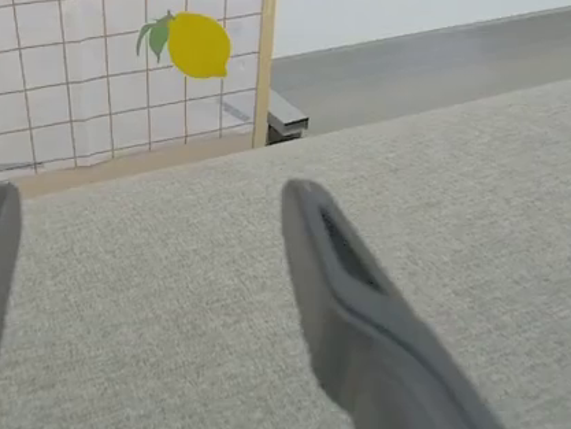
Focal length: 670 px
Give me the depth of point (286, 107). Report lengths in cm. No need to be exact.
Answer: 95 cm
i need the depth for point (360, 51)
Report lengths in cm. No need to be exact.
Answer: 119 cm
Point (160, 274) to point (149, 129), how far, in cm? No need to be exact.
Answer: 62 cm
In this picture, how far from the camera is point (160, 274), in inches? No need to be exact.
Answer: 9 in
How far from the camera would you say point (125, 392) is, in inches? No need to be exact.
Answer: 7 in
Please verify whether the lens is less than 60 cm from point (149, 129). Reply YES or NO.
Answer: NO
